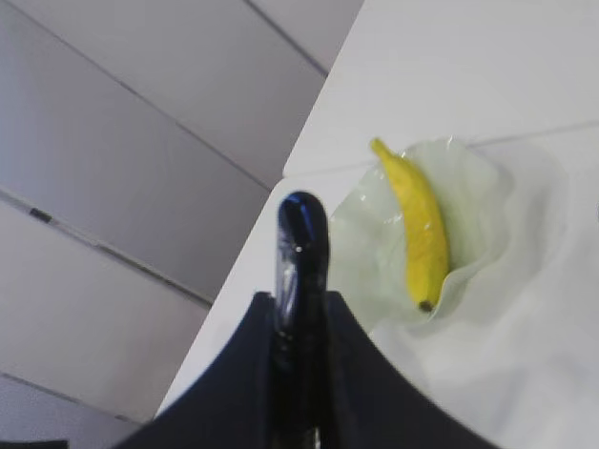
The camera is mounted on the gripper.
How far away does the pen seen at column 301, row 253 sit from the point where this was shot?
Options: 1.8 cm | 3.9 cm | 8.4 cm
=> 8.4 cm
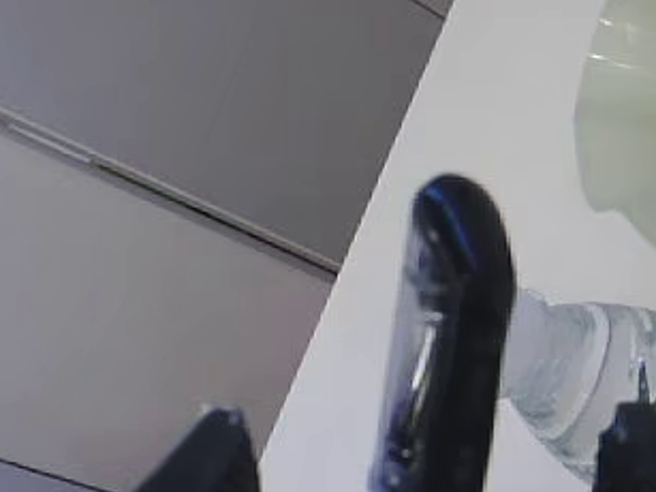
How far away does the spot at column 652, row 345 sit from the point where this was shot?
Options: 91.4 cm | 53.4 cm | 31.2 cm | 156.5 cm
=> 31.2 cm
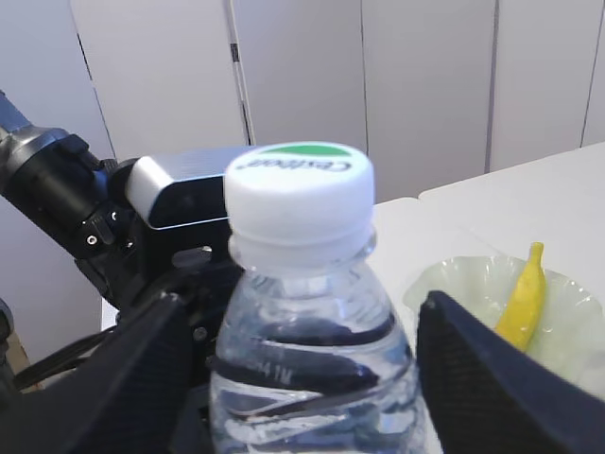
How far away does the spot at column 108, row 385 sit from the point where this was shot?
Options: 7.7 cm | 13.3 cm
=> 7.7 cm
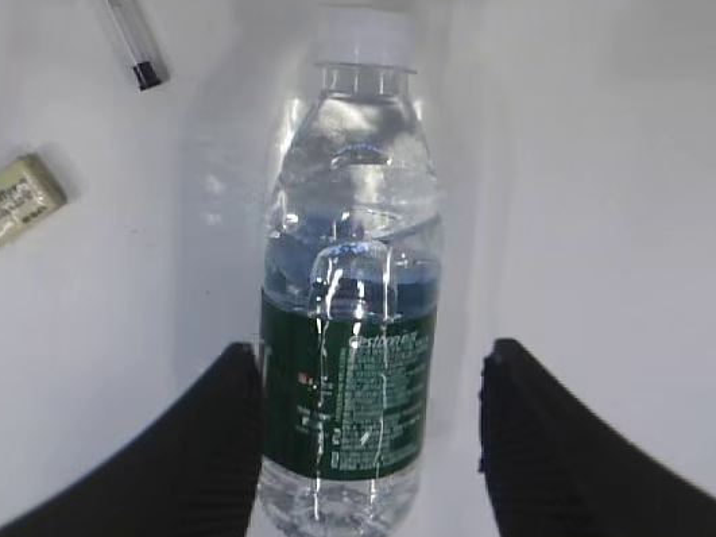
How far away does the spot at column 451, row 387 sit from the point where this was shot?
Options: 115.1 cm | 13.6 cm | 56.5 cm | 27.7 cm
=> 27.7 cm
